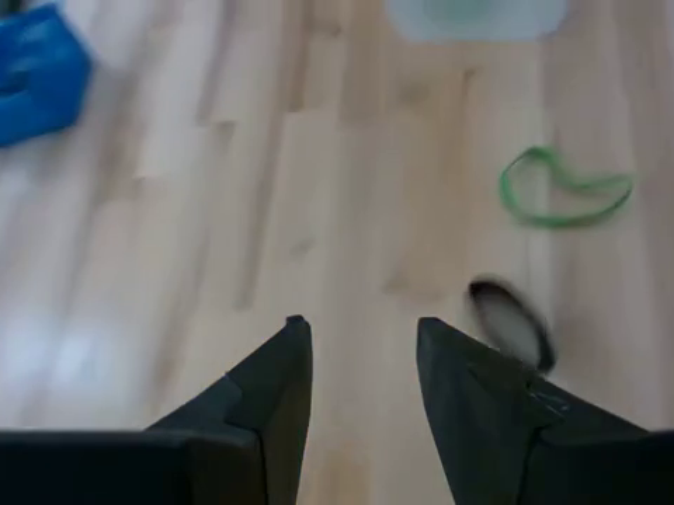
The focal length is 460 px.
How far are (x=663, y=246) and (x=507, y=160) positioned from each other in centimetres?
9.1

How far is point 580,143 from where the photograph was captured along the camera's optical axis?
10.31 inches

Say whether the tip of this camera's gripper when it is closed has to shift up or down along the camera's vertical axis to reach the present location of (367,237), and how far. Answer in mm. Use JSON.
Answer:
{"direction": "up", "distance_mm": 29}

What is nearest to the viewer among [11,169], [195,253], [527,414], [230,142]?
[527,414]

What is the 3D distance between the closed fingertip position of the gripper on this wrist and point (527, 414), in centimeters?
5.1

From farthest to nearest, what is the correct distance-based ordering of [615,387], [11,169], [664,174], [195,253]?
[11,169]
[195,253]
[664,174]
[615,387]

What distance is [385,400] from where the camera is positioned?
245mm

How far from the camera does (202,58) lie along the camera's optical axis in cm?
40.3

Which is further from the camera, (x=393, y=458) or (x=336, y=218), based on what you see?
(x=336, y=218)

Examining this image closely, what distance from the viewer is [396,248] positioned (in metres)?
0.28

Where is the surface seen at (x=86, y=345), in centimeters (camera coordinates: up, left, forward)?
(-6.9, 18.4, 32.7)

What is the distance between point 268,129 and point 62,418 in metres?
0.26

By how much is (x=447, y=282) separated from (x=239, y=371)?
19.8cm

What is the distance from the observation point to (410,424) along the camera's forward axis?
236 mm

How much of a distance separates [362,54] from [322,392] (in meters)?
0.24

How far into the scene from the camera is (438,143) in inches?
11.51

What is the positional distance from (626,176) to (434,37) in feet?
0.53

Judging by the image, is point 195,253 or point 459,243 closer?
point 459,243

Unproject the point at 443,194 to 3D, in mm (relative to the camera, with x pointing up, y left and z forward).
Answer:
(35, -64, 279)

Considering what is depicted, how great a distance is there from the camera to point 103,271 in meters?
0.35

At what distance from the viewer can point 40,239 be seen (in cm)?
38.7

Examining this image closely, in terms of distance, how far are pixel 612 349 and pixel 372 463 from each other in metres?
0.13

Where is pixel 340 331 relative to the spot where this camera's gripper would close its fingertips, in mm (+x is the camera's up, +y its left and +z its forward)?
(-27, 5, 158)

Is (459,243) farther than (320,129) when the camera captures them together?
No

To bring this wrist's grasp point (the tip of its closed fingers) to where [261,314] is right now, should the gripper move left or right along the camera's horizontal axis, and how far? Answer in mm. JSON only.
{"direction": "left", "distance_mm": 55}

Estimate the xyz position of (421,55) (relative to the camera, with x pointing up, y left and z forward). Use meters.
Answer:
(0.139, -0.060, 0.323)

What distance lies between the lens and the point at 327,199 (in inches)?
11.98
